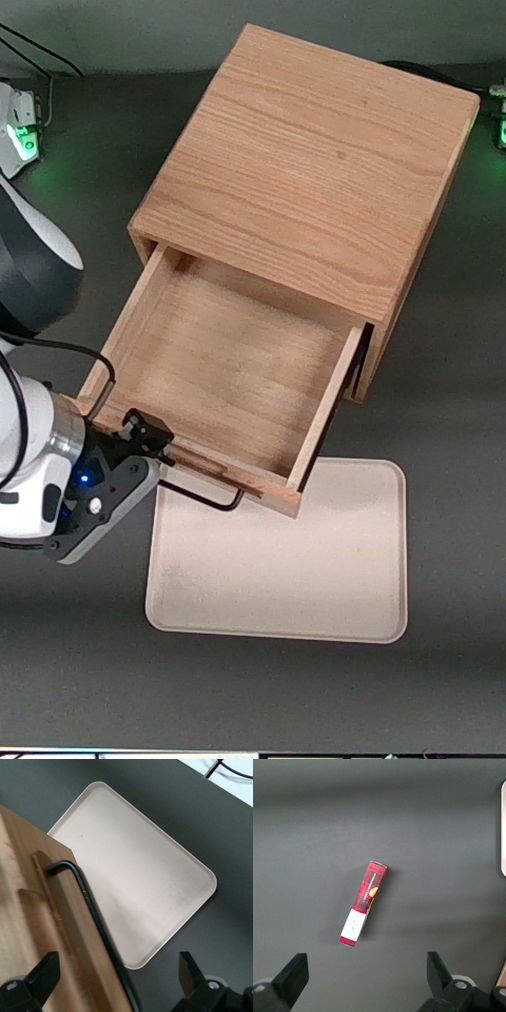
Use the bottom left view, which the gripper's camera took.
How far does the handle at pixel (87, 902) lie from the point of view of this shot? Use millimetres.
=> 202 mm
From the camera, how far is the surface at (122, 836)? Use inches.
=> 18.7 in
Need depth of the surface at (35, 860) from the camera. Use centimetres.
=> 21.7 cm
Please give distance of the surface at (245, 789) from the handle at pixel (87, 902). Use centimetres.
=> 43.9 cm
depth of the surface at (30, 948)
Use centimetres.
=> 16.8 cm
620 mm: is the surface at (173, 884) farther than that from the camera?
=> no
